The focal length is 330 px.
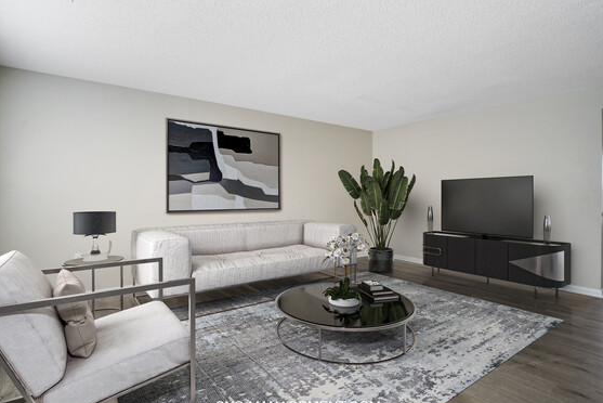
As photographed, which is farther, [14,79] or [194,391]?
[14,79]

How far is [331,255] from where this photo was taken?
8.60ft

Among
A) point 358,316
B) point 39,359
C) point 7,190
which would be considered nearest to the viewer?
point 39,359

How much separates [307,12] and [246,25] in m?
0.50

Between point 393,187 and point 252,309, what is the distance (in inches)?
109

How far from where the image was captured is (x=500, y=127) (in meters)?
4.57

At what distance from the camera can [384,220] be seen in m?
4.93

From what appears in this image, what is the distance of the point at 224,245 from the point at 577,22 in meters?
3.91

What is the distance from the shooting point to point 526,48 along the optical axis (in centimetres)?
279

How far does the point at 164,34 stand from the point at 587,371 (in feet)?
12.5

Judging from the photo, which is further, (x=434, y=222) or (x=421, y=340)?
(x=434, y=222)

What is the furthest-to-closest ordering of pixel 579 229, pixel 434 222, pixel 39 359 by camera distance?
pixel 434 222 → pixel 579 229 → pixel 39 359

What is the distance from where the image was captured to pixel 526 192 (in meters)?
4.06

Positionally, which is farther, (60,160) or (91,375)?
(60,160)

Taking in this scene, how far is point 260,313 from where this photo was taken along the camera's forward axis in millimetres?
3114

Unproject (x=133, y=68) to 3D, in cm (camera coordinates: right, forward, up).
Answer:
(-169, 326, 134)

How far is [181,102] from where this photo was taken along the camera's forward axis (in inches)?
165

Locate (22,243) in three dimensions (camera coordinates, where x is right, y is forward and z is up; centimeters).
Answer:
(-280, 325, -42)

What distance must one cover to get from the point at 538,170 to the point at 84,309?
196 inches

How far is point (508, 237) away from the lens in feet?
14.1

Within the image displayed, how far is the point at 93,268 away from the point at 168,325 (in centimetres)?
88

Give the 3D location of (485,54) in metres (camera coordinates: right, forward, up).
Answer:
(1.64, 2.93, 1.31)

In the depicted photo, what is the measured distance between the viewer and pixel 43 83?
3349 mm
